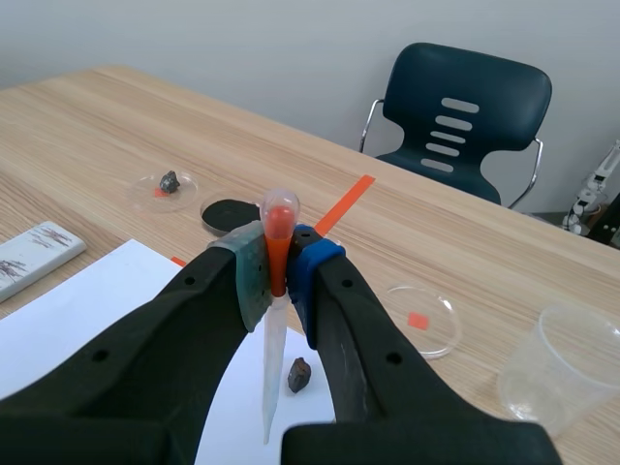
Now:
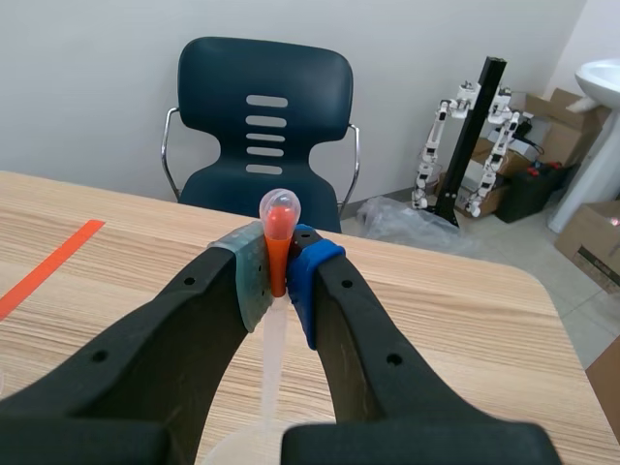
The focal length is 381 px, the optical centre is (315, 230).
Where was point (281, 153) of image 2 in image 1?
[457, 153]
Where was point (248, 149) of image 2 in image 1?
[427, 145]
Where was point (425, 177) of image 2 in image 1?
[585, 204]
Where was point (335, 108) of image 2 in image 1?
[526, 122]
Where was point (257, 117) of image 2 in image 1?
[446, 118]
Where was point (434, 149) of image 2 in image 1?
[604, 178]
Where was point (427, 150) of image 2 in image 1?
[595, 177]
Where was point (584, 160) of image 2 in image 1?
out of view
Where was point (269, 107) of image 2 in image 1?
[460, 110]
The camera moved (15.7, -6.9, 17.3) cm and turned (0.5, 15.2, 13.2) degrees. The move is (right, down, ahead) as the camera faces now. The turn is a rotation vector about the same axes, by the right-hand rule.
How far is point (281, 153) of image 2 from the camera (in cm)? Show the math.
Same point in image 1: (457, 153)
Lens distortion: small
With the camera's turn undone = (457, 153) rotated by (-0.5, -15.2, -13.2) degrees = (331, 143)
Shift in x = 331 − 281 = 50 px
Pixels from centre = 331 − 315 = 16 px
Depth = (focal length × move right − pixels from centre × move ahead) ÷ shift = (381 × 15.7 − 16 × 17.3) ÷ 50 = (5981.7 − 276.8) ÷ 50 = 5704.9 ÷ 50 = 114.1 cm
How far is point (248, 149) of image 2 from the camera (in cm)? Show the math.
Same point in image 1: (427, 145)
Lens distortion: small
With the camera's turn undone = (427, 145) rotated by (-0.5, -15.2, -13.2) degrees = (303, 140)
Shift in x = 303 − 248 = 55 px
Pixels from centre = 303 − 315 = -12 px
Depth = (focal length × move right − pixels from centre × move ahead) ÷ shift = (381 × 15.7 − (-12) × 17.3) ÷ 55 = (5981.7 − (-207.6)) ÷ 55 = 6189.3 ÷ 55 = 112.5 cm
